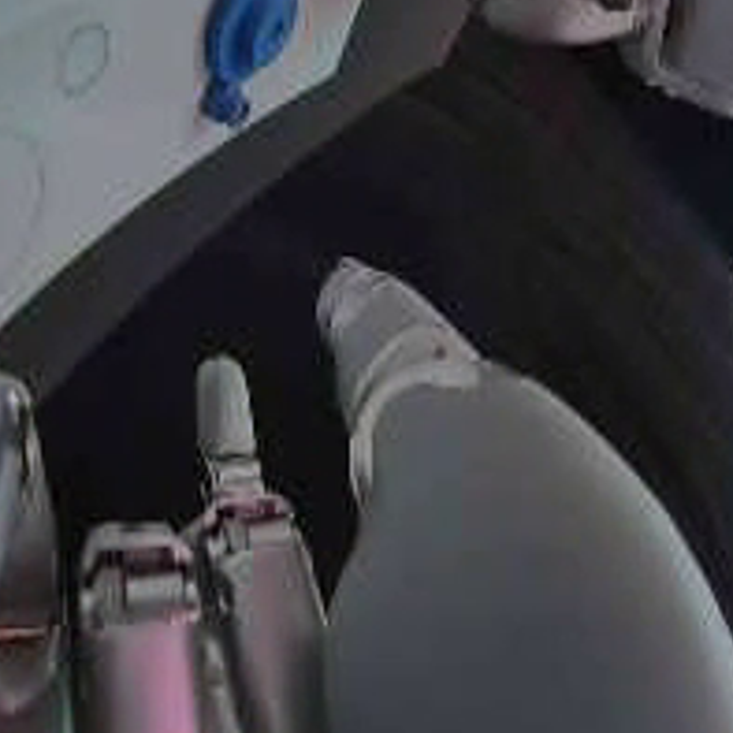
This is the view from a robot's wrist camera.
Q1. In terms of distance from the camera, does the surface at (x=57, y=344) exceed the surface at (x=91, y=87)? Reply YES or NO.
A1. YES

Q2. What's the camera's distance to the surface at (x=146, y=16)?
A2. About 176 millimeters from the camera.

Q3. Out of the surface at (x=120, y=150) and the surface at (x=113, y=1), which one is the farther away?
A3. The surface at (x=120, y=150) lies farther out.

